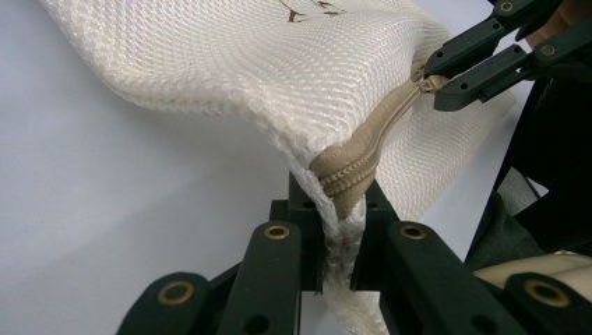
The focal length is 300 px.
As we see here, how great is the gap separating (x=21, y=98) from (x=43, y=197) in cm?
4.1

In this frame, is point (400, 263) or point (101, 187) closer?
point (400, 263)

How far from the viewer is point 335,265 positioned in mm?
84

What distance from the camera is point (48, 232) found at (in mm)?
92

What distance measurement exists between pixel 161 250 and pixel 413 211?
124 millimetres

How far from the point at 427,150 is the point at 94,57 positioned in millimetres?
174

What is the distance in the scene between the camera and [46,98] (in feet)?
0.371

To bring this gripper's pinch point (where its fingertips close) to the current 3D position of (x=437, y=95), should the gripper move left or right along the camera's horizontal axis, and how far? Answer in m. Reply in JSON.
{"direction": "right", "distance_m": 0.060}

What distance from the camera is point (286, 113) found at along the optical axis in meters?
0.082

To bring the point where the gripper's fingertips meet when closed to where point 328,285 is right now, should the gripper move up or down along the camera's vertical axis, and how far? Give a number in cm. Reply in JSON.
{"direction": "down", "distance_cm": 2.8}

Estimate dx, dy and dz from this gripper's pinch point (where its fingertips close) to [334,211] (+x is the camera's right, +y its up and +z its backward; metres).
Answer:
(0.000, -0.004, 0.037)

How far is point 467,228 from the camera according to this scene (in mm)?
178

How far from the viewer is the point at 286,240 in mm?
64

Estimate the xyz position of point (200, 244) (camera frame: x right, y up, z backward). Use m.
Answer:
(-0.035, -0.028, -0.110)

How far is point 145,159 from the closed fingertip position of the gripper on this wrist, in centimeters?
6.9

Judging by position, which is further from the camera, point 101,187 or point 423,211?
point 423,211

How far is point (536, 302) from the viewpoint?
0.049 metres

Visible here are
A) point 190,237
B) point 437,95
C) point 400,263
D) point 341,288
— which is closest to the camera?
point 400,263

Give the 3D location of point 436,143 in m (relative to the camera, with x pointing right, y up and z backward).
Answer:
(0.089, 0.016, -0.193)

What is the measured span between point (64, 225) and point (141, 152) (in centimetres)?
3.6

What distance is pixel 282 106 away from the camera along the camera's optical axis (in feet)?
0.274

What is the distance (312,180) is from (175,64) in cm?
7.9

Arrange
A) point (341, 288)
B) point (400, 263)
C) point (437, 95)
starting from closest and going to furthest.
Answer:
point (400, 263) < point (341, 288) < point (437, 95)

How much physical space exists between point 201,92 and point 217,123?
0.050 meters

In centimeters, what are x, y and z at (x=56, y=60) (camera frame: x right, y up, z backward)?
(-9.8, 4.4, -12.4)

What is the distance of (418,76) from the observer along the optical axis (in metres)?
0.154
